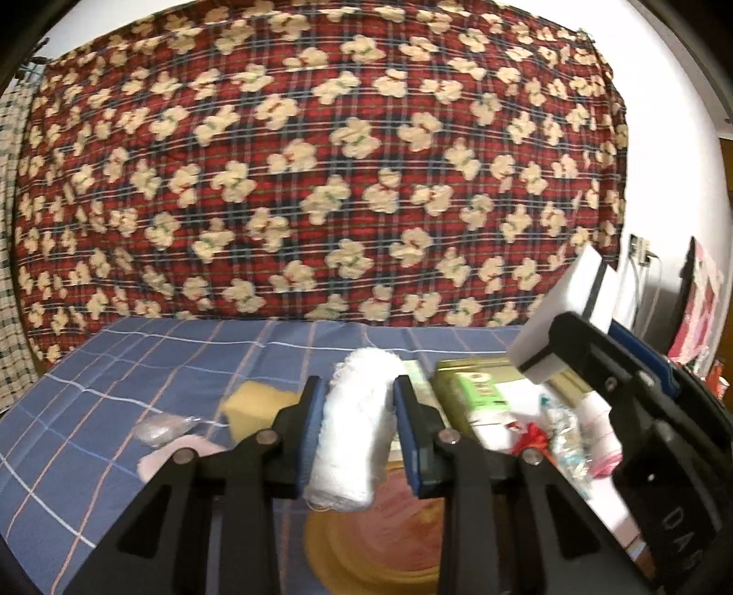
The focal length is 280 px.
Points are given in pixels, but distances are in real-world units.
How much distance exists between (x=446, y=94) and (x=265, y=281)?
1.518 ft

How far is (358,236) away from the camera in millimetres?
454

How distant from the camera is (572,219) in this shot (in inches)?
18.74

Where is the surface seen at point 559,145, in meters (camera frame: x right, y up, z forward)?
(0.446, 0.372, 0.418)

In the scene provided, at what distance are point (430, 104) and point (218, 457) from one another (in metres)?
0.523

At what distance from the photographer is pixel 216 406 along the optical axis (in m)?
0.274

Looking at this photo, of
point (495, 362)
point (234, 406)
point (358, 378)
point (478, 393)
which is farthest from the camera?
point (495, 362)

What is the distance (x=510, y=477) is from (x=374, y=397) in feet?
0.214

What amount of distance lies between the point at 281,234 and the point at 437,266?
0.285m

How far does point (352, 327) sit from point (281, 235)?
20.1cm

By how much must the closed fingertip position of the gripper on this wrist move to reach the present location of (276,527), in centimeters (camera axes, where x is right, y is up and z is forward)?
(-6.0, -12.4, 2.7)

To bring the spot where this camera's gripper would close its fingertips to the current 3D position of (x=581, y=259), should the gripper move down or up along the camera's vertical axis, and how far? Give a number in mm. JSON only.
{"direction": "up", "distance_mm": 60}

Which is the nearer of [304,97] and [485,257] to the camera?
[304,97]

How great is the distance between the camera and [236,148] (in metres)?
0.365

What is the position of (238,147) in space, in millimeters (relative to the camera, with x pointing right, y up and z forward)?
(-194, 267, 365)

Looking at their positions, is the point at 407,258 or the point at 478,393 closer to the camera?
the point at 478,393

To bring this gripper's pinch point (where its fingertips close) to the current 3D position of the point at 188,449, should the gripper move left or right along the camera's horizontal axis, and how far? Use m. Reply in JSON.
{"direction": "left", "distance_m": 0.052}

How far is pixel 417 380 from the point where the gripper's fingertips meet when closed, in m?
0.152

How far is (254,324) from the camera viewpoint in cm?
47.8

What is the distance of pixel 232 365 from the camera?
13.94 inches

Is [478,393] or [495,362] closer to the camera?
[478,393]

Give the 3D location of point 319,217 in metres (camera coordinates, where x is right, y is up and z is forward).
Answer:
(-0.063, 0.154, 0.429)

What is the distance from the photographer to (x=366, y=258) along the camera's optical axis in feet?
1.546

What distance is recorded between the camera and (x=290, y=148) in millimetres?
378

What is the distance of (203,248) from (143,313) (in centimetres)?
24.0

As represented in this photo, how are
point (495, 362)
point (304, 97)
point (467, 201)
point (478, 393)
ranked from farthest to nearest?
point (467, 201)
point (304, 97)
point (495, 362)
point (478, 393)

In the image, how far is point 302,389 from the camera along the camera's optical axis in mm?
329
